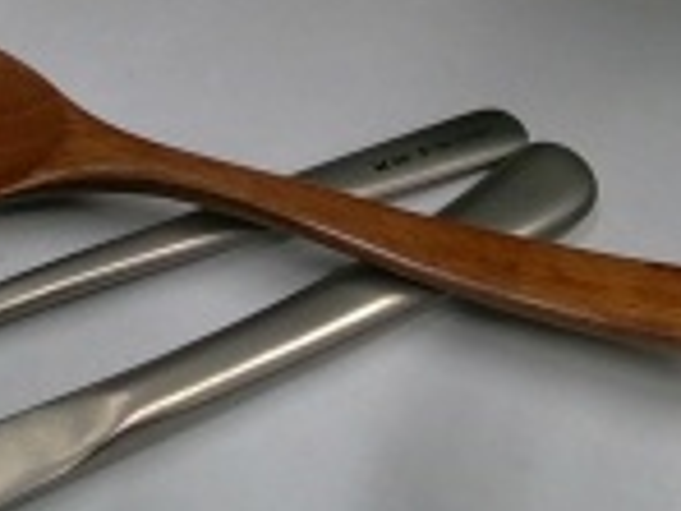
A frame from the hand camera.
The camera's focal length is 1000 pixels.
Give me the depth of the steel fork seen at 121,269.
Around 16.1 centimeters
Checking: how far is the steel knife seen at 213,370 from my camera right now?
Around 15.3 centimeters
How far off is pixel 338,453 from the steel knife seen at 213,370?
Around 2.3 centimeters
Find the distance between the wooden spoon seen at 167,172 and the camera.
Around 16.2 centimeters
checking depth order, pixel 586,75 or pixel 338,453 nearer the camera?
Pixel 338,453
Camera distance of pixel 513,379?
Around 17.2 centimeters
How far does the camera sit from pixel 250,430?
Around 15.4 centimeters
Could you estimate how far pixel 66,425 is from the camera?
Around 14.3 centimeters
